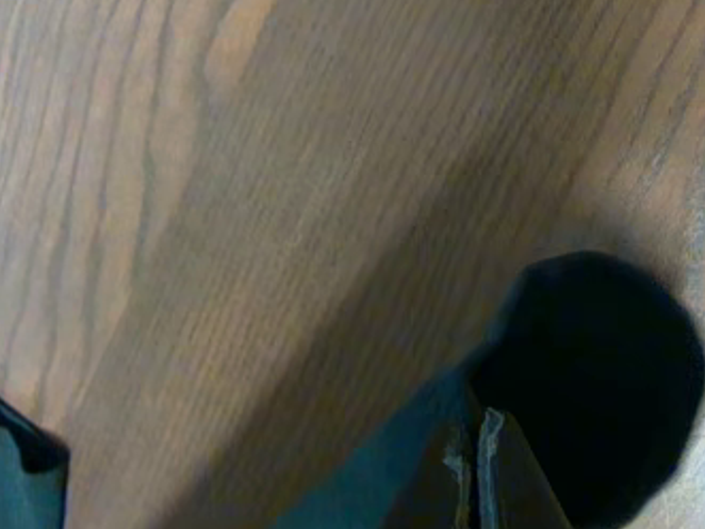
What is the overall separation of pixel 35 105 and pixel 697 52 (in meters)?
0.267

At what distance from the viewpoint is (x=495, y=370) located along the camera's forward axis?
20.8 cm

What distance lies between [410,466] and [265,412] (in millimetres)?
59

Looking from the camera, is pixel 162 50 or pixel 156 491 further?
pixel 156 491

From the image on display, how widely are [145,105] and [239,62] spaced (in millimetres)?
48

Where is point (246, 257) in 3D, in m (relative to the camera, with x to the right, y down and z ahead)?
(-0.036, -0.003, 0.258)

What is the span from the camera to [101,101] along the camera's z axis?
292 millimetres

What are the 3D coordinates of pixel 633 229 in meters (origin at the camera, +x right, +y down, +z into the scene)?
(0.078, -0.009, 0.181)

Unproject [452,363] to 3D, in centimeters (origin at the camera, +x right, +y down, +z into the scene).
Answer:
(3.2, 3.1, 21.7)

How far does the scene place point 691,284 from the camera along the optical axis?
0.174 meters

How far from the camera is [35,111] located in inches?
12.36

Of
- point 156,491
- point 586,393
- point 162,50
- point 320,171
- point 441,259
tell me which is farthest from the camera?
point 156,491

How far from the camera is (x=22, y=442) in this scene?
0.336m

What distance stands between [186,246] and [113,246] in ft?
0.127

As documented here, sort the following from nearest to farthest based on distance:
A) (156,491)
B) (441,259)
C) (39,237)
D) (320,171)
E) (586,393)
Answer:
1. (586,393)
2. (441,259)
3. (320,171)
4. (156,491)
5. (39,237)

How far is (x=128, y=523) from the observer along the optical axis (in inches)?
12.02

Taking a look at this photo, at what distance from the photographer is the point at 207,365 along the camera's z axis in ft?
0.897

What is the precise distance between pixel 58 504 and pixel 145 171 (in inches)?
5.96

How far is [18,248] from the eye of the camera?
32.8 centimetres

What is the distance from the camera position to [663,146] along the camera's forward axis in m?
0.174

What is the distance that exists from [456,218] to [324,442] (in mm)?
92

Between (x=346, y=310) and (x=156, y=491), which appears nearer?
(x=346, y=310)
